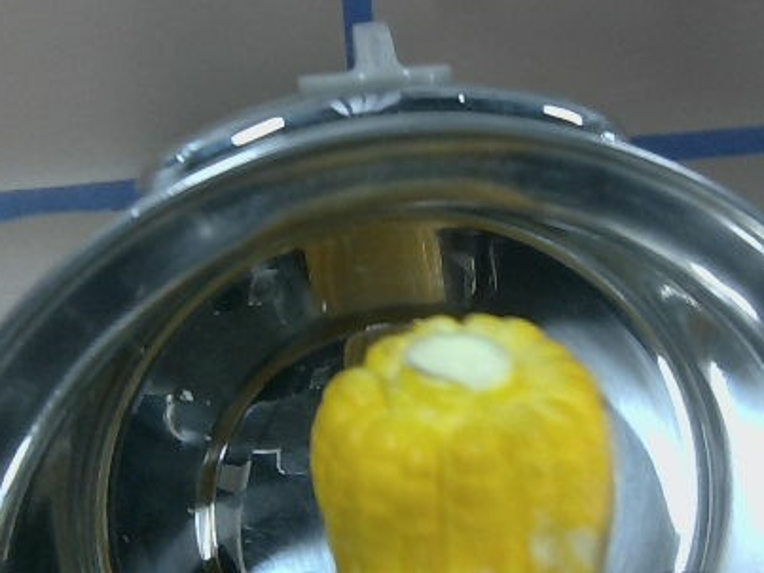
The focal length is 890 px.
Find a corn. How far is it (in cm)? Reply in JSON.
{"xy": [461, 446], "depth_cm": 18.3}
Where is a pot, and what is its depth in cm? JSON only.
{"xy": [107, 507], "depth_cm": 24.1}
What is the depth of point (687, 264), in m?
0.207
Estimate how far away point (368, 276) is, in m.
0.245
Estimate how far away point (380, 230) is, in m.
0.236
